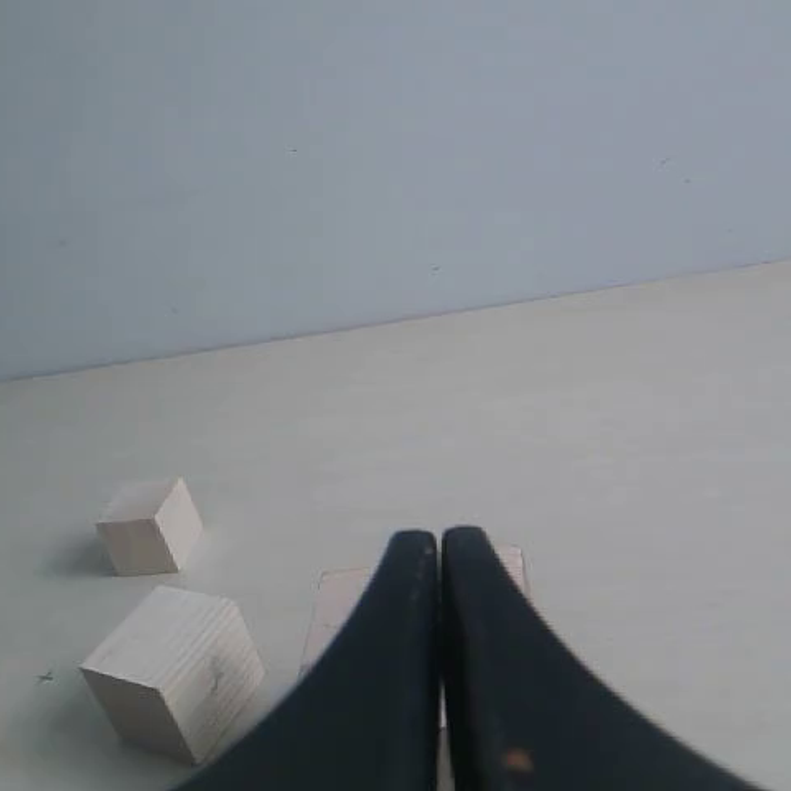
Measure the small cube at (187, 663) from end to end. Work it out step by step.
Real span: about 7.3 cm
Opposite edges: (120, 735), (238, 610)
Span in the image = sqrt((238 - 120)^2 + (735 - 610)^2) = 172 px
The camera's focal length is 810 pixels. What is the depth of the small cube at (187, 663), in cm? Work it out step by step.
Depth = focal length * real span / span in the image = 810 * 7.3 / 172 = 34.4 cm
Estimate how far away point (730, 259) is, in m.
0.68
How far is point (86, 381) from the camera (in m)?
0.73
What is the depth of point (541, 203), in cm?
67.1
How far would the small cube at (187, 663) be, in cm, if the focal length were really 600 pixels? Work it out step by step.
Depth = focal length * real span / span in the image = 600 * 7.3 / 172 = 25.5 cm
